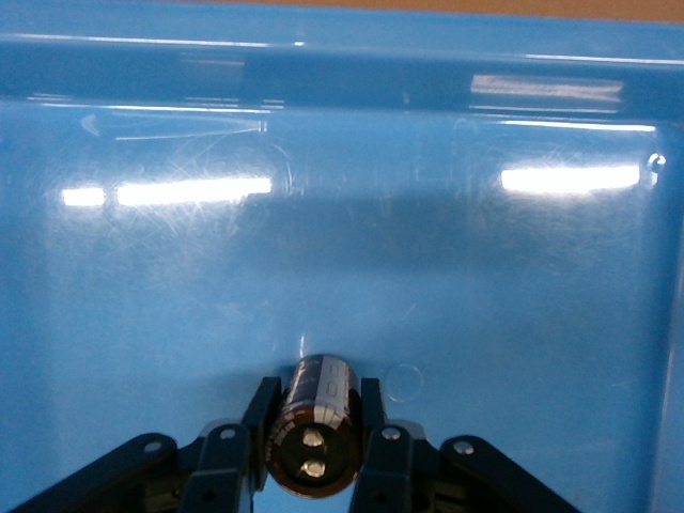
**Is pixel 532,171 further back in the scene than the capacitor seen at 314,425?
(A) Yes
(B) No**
A

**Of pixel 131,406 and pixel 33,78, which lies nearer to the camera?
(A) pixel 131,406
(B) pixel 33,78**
B

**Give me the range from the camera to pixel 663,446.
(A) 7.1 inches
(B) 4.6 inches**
A

